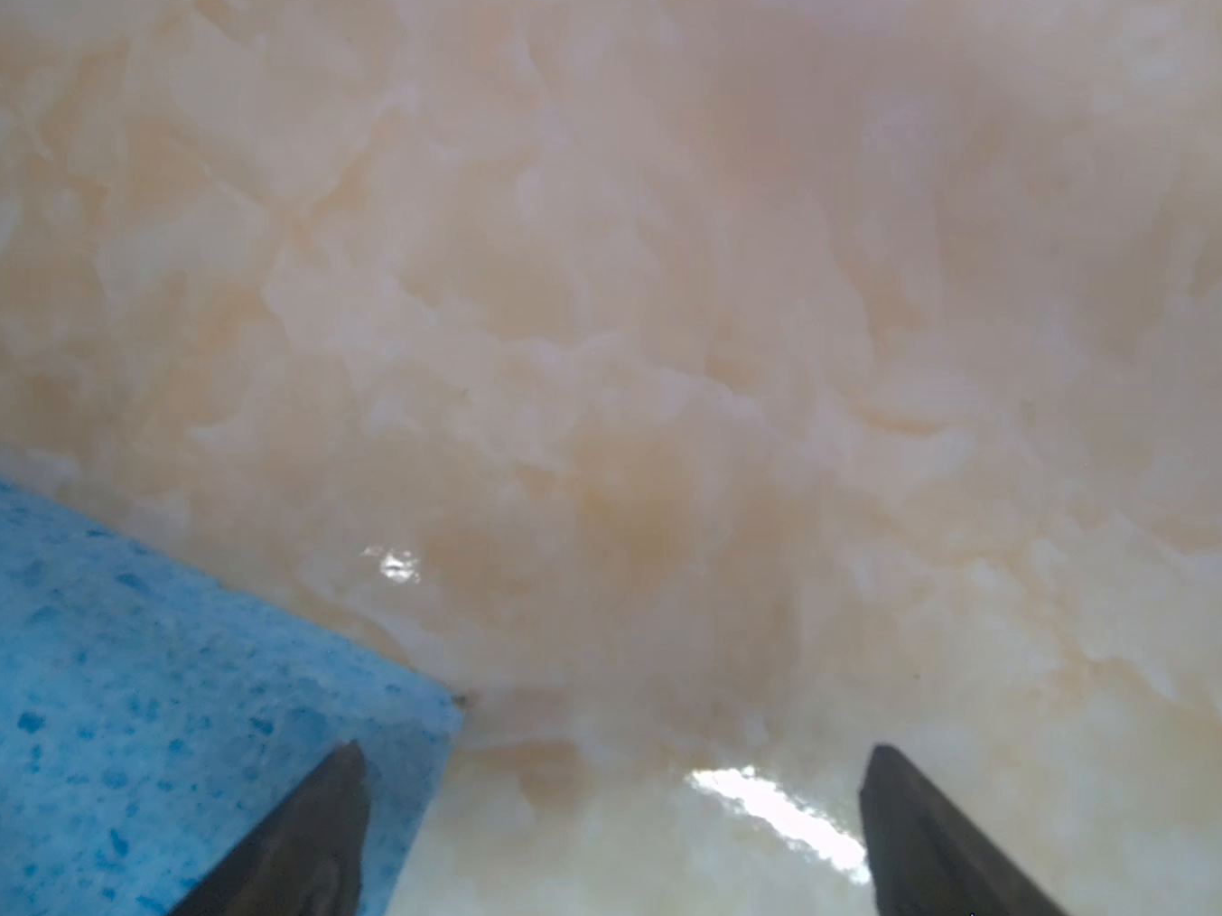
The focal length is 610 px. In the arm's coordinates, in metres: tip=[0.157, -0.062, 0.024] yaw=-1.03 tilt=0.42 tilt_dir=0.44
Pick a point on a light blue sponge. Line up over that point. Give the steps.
Light blue sponge: pixel (44, 718)
Going straight down, the gripper lands at: (609, 714)
Gap right in the picture ≈ -0.095 m
Gap up in the picture ≈ 0.006 m
Picture right, in the arm's axes = (cos(yaw), sin(yaw)) = (cos(-1.03), sin(-1.03)) = (0.515, -0.857)
Picture up, in the arm's axes = (-sin(yaw), cos(yaw)) = (0.857, 0.515)
Move = gap right · picture right + gap up · picture up = -0.095 · (0.515, -0.857) + 0.006 · (0.857, 0.515) = (-0.044, 0.085) m
New position = tip + move = (0.157, -0.062) + (-0.044, 0.085) = (0.113, 0.023) m
Distance to move = √((-0.044)² + 0.085²) = 0.096 m
Lined up before moving (within 0.02 m)? 0.096 ≥ 0.02, so no
